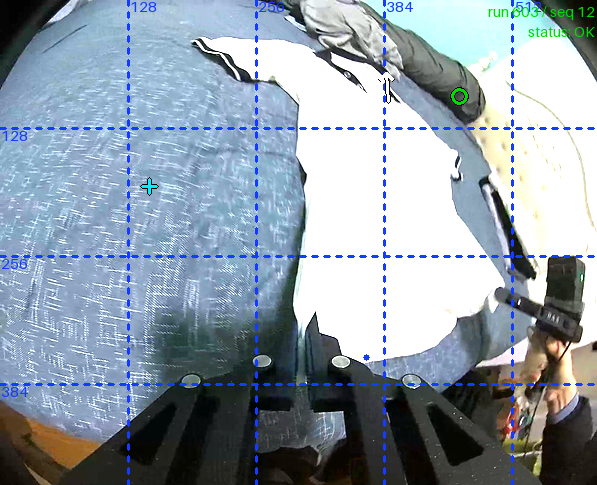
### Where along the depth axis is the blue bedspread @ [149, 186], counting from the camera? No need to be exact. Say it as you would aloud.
Sixteen centimetres

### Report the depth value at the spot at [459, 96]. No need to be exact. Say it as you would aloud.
Seventy-seven centimetres

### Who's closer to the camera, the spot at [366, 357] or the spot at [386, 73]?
The spot at [366, 357]

